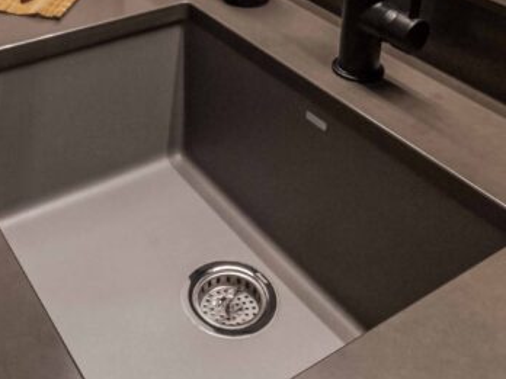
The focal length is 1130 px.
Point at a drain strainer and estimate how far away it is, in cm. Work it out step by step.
Position in the image: (231, 298)
Endpoints: (191, 285), (274, 312)
Size in pixels = √((274 - 191)² + (312 - 285)²) = 87 px
True size ≈ 10.8 cm
Distance from the camera = focal length × true size / size in pixels = 1130 × 10.8 / 87 = 140.3 cm
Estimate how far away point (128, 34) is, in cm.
154.6
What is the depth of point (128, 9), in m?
1.553
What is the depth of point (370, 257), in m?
1.343
